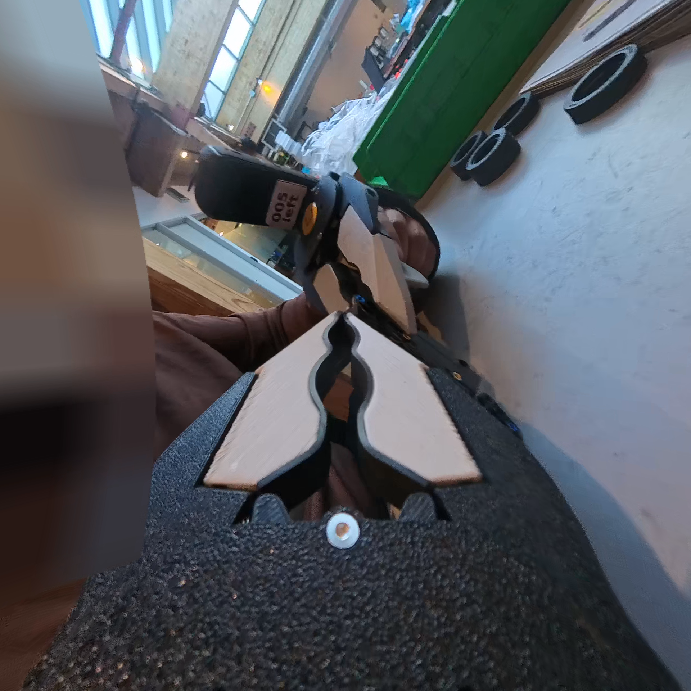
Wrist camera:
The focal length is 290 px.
which farther the spot at pixel (628, 420) or the spot at pixel (552, 85): the spot at pixel (552, 85)
which farther the spot at pixel (515, 237) or the spot at pixel (190, 313): the spot at pixel (190, 313)
which farther the spot at pixel (512, 8) or the spot at pixel (480, 335): the spot at pixel (512, 8)
range to the spot at pixel (277, 326): 45.0 cm
